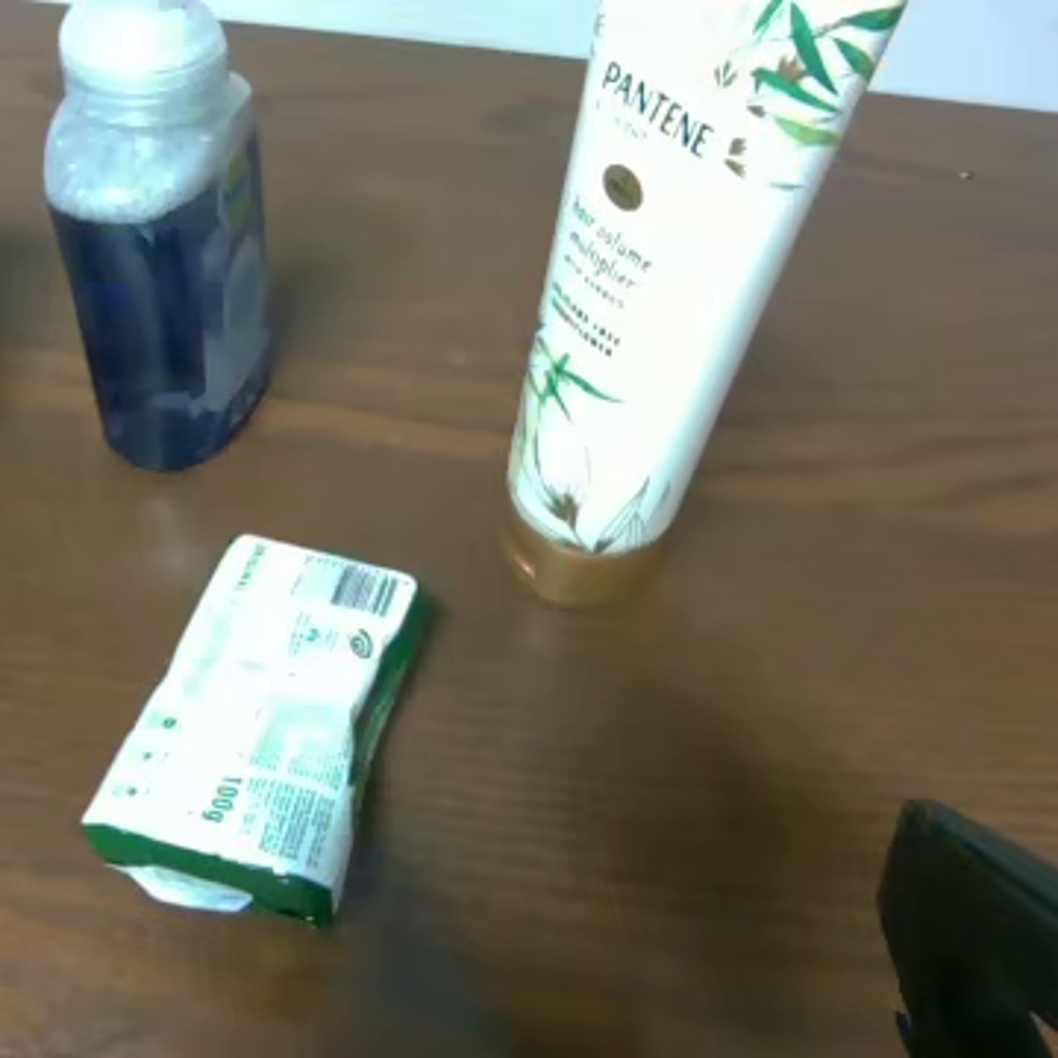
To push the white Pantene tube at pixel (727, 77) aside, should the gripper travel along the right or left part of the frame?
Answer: right
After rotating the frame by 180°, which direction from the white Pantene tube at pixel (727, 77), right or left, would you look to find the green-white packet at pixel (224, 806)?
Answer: right
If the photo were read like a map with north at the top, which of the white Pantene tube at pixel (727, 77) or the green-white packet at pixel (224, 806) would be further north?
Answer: the white Pantene tube
